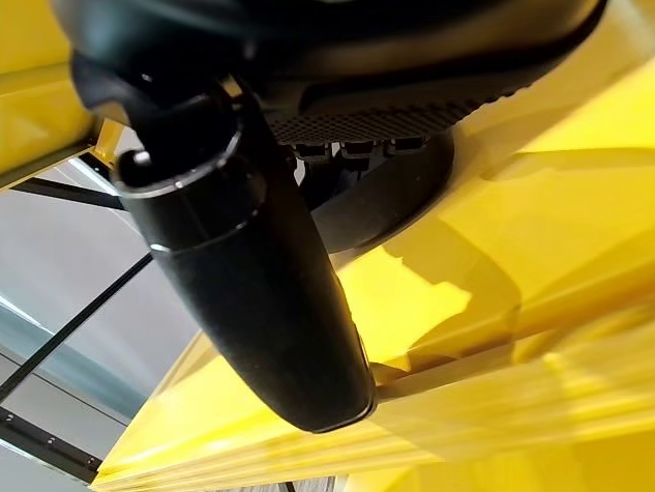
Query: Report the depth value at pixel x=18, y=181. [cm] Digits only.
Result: 53
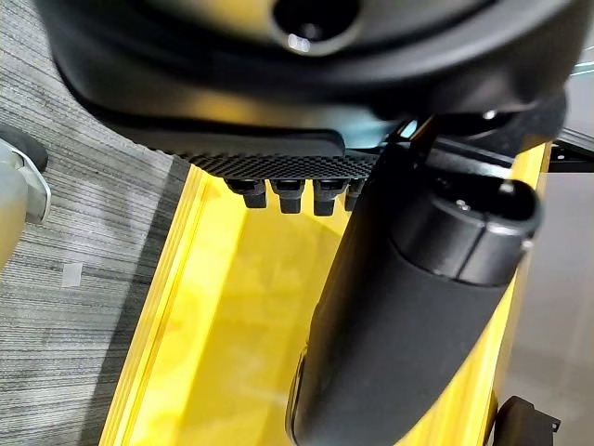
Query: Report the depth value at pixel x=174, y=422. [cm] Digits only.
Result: 43
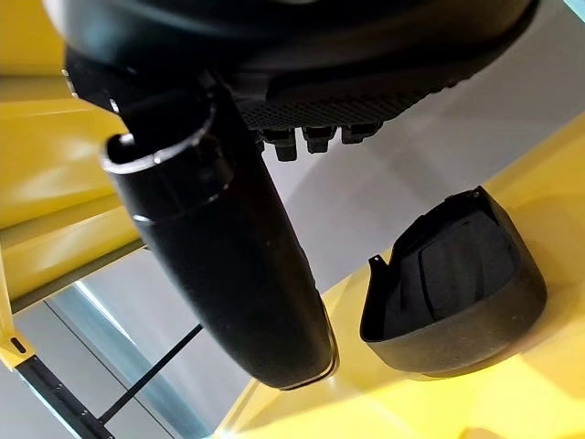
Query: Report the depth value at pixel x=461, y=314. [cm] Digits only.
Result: 17
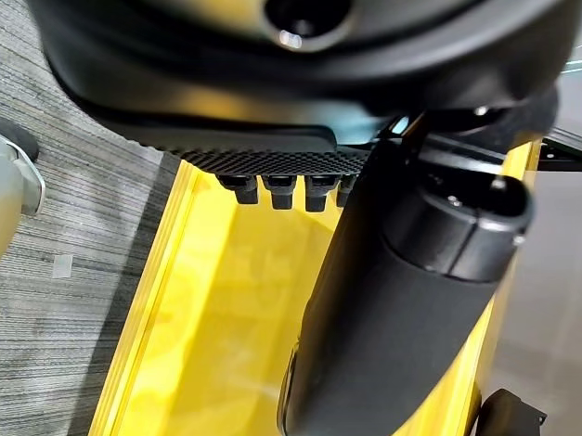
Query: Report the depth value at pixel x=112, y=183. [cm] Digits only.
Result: 50
